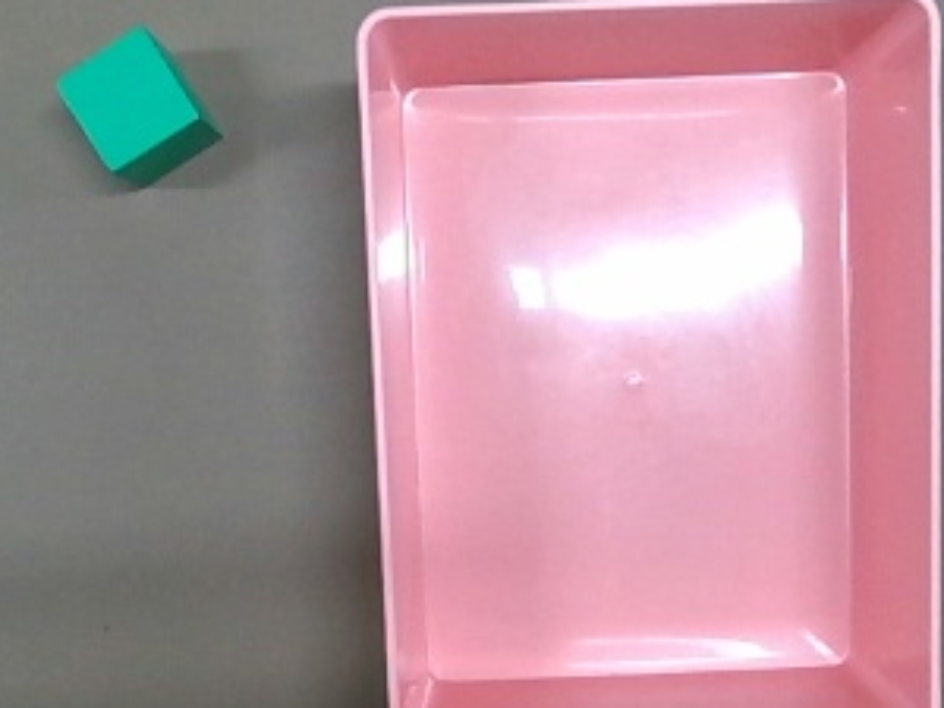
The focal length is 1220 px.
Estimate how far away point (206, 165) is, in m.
0.601
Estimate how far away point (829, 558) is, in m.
0.622
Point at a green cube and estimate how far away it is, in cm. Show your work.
Pixel: (127, 92)
Edge pixels: (92, 139), (183, 78)
Size in pixels = √((183 - 92)² + (139 - 78)²) = 110 px
Physical size ≈ 5.1 cm
Depth = focal length × physical size / size in pixels = 1220 × 5.1 / 110 = 56.6 cm
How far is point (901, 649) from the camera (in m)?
0.571
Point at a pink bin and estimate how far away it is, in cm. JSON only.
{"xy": [659, 215], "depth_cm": 60.2}
